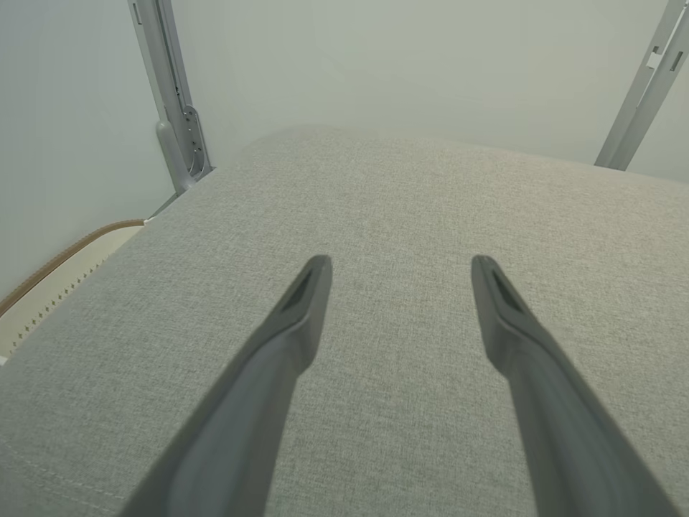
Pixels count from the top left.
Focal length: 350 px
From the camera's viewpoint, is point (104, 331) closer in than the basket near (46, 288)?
yep
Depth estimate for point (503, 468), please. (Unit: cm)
approx. 17.9 centimetres
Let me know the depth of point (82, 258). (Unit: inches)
approx. 23.9 inches
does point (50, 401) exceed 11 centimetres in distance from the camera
yep
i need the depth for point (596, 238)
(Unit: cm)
approx. 29.5 centimetres
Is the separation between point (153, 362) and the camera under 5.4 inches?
nope
